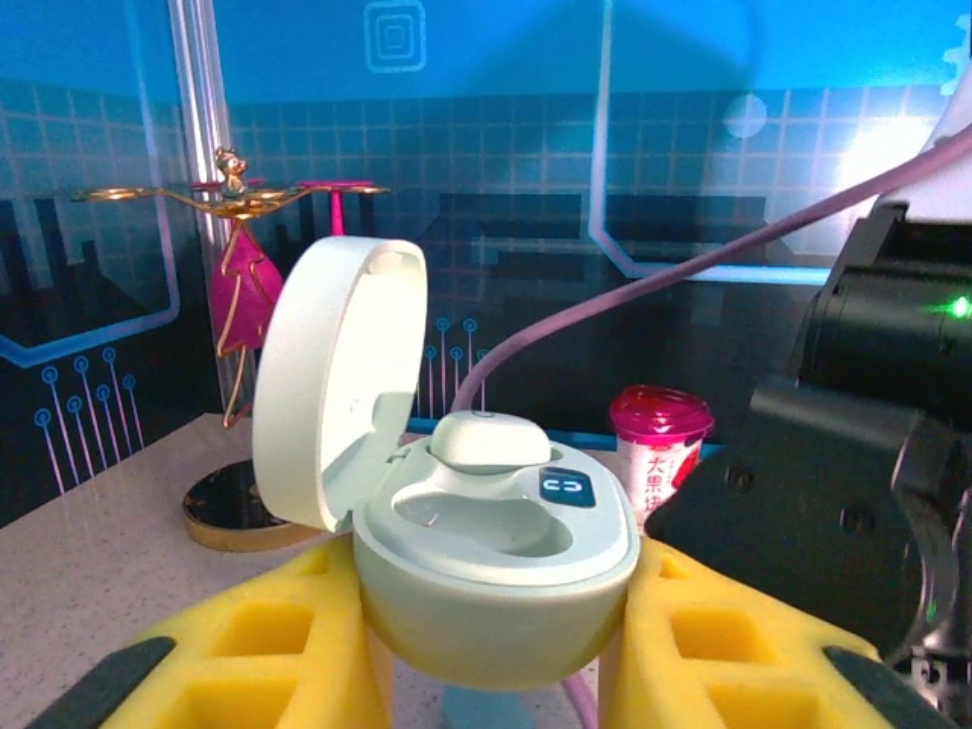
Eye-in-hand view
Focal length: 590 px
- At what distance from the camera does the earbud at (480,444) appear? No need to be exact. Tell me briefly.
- The earbud at (480,444) lies at roughly 10 cm from the camera.
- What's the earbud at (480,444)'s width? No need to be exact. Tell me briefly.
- The real-world width of the earbud at (480,444) is close to 1 cm.
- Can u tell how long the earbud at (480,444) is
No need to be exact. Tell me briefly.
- In real life, the earbud at (480,444) is about 2 cm long.
